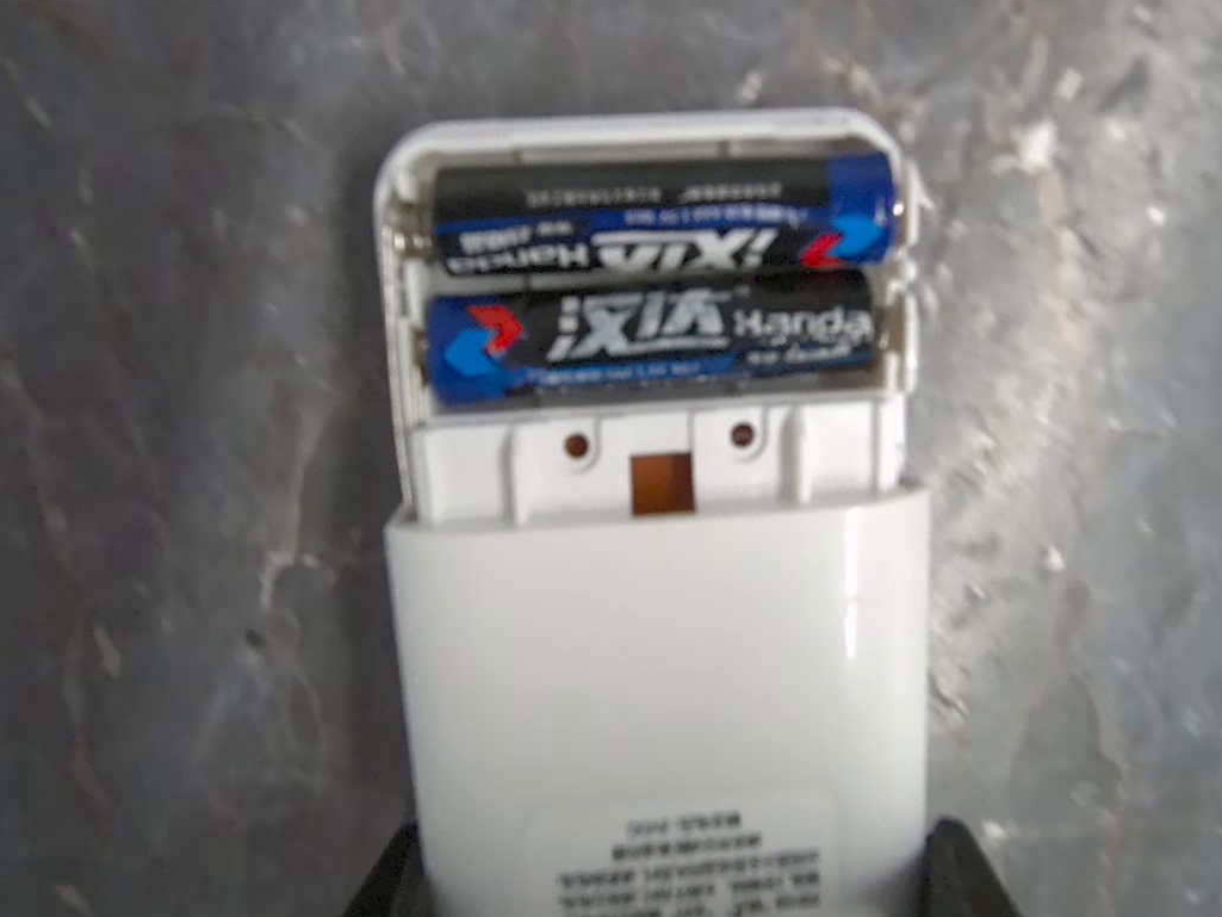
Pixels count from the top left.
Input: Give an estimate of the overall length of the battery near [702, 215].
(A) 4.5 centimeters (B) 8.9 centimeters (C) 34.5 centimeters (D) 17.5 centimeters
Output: A
